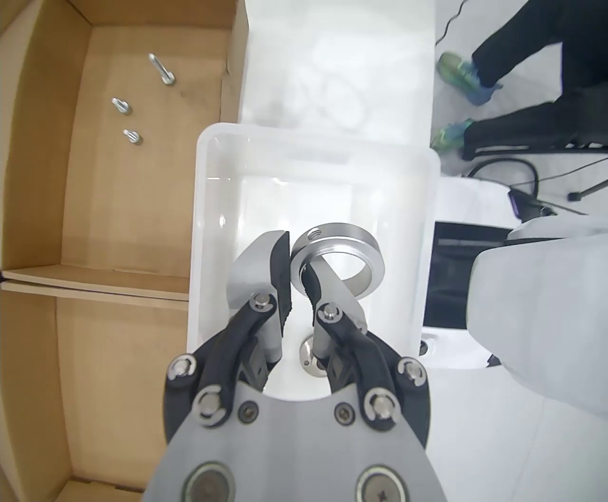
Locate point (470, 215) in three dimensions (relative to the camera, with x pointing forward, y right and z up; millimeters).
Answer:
(603, 477, 106)

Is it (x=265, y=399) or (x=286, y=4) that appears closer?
(x=265, y=399)

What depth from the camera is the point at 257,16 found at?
0.855 feet

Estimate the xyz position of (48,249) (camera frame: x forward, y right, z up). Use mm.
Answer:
(251, -295, 5)

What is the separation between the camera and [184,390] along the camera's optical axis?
2.64 inches

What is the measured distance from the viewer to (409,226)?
0.216 meters

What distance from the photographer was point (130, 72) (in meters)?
0.256

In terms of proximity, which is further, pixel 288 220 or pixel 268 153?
pixel 288 220

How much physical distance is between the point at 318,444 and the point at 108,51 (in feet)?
1.413

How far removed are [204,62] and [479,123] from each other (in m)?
0.971

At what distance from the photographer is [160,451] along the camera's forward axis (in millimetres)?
280

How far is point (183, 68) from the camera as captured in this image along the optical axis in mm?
259

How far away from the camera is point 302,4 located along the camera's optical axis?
0.263 meters

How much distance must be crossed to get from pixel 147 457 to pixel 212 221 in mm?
334

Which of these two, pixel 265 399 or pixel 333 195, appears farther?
pixel 333 195

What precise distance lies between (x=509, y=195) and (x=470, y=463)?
140.8cm

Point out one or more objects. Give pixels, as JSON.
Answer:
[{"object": "metal ring", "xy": [343, 247]}, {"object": "clear tray", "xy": [312, 139]}, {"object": "flanged hub", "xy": [309, 359]}]

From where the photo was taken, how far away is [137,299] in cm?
20.8
